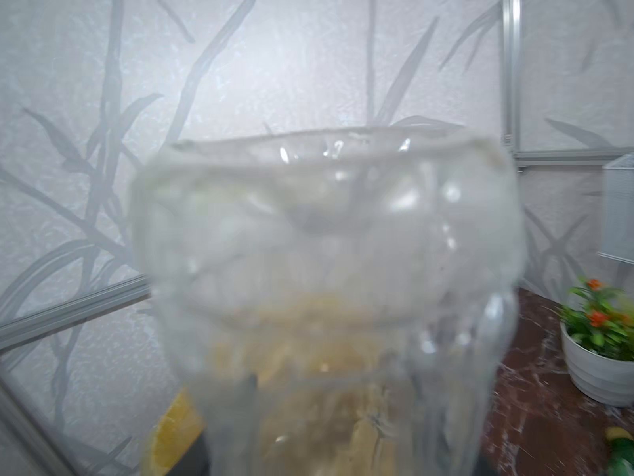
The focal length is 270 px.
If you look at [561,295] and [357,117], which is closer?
[357,117]

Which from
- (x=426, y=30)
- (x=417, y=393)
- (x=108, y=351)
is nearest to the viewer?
(x=417, y=393)

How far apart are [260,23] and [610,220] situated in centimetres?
76.8

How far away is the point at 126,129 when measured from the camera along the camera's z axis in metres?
0.473

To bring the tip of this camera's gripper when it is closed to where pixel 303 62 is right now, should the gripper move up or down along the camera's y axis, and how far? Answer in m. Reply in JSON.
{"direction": "up", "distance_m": 0.376}

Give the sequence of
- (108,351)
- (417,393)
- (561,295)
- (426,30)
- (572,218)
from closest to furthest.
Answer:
(417,393)
(108,351)
(426,30)
(572,218)
(561,295)

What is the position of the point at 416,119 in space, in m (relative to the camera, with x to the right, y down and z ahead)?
(0.244, -0.270, 0.632)

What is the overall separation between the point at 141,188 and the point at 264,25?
352 millimetres

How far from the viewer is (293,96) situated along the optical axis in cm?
53.9

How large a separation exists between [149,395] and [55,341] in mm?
194

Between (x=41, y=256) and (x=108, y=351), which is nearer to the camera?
(x=41, y=256)

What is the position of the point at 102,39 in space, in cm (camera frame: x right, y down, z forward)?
(-33.2, -28.9, 43.6)

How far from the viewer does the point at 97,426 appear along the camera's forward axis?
0.564 m

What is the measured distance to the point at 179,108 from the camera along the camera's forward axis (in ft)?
1.600

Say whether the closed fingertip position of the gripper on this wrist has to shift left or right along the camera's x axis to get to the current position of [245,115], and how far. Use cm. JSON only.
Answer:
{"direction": "left", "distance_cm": 14.1}

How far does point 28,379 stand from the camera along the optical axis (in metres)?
0.508

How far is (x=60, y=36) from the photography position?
422 mm

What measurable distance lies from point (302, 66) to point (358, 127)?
15.6 cm

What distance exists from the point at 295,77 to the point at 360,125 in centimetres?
16.6

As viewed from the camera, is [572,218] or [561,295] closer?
[572,218]

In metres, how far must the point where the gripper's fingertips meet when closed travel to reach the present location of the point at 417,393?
0.036

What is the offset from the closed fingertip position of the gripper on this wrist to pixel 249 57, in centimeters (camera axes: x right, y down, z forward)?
(-12.9, -36.3, 40.6)

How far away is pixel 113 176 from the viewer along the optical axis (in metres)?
0.481

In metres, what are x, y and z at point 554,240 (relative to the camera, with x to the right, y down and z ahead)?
(0.662, 0.006, 0.698)

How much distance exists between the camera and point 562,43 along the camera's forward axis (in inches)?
21.84

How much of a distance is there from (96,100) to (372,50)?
1.694 ft

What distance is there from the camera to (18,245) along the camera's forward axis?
18.20 inches
